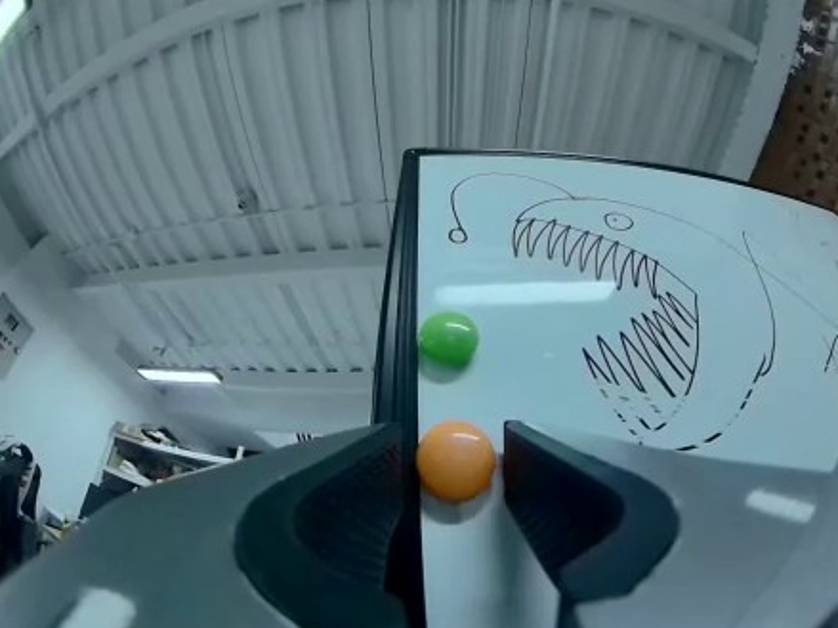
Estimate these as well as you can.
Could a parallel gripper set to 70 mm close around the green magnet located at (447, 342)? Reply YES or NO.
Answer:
YES
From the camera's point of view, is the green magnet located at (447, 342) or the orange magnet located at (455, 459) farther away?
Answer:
green magnet
